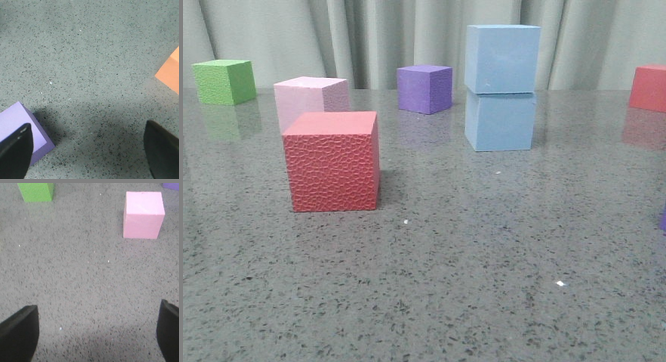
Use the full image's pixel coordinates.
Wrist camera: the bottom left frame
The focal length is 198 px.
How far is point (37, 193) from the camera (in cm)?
42.2
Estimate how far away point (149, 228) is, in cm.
34.8
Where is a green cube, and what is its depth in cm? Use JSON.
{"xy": [36, 191], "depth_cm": 42.0}
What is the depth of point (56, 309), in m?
0.298
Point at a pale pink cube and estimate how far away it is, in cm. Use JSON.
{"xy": [144, 215], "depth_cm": 32.5}
